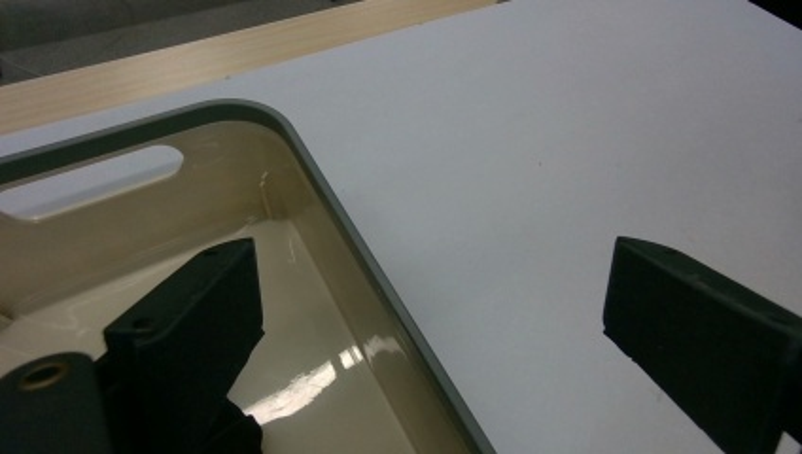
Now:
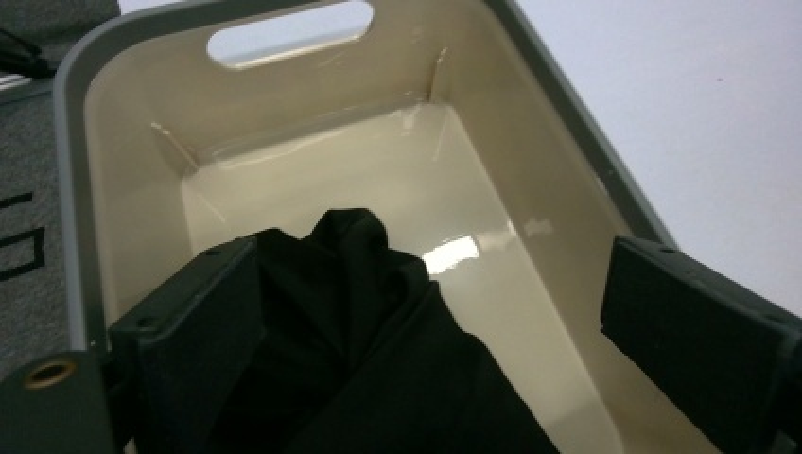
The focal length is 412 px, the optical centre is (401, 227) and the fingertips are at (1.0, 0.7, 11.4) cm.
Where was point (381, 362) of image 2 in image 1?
out of view
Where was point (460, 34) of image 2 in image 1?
[272, 161]
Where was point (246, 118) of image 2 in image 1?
[66, 262]
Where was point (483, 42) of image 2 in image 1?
[287, 167]
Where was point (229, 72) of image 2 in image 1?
[26, 225]
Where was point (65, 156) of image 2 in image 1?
out of view
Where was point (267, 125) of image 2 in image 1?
[96, 265]
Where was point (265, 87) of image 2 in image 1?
[79, 232]
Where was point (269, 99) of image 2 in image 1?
[88, 241]
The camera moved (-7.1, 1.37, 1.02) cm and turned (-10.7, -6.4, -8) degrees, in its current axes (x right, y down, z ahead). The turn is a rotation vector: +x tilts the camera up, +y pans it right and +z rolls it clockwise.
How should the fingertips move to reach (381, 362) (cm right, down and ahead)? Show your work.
Match in image 1: out of view, so can't triangulate
Estimated depth ≈ 14.8 cm
Right of the camera = (x − centre x) × depth ÷ focal length = (381 − 401) × 14.8 ÷ 412 = -0.7 cm
Down from the camera = (y − centre y) × depth ÷ focal length = (362 − 227) × 14.8 ÷ 412 = 4.8 cm
From the fingertips = (right, down, depth) − fingertips = (-0.7, 4.8, 14.8) − (1.0, 0.7, 11.4) = (-1.7, 4.1, 3.4) cm
Is that point where the fingertips would close? no
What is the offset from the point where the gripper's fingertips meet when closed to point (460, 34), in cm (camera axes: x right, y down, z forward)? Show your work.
Match in image 1: (272, 161)
Lens distortion: small
Corrected for the turn = (272, 161) rotated by (10.7, 6.4, 8) degrees = (332, 67)
Disparity in x = 332 − 460 = -128 px
Pixels from centre = 332 − 401 = -69 px
Depth = (focal length × move right − pixels from centre × move ahead) ÷ disparity = (412 × (-7.1) − (-69) × 1.02) ÷ (-128) = (-2925.2 − (-70.38)) ÷ (-128) = -2854.82 ÷ (-128) = 22.3 cm
Right of the camera = (x − centre x) × depth ÷ focal length = (460 − 401) × 22.3 ÷ 412 = 3.2 cm
Down from the camera = (y − centre y) × depth ÷ focal length = (34 − 227) × 22.3 ÷ 412 = -10.4 cm
From the fingertips = (right, down, depth) − fingertips = (3.2, -10.4, 22.3) − (1.0, 0.7, 11.4) = (2.2, -11.1, 10.9) cm
Is that point where the fingertips would close? no
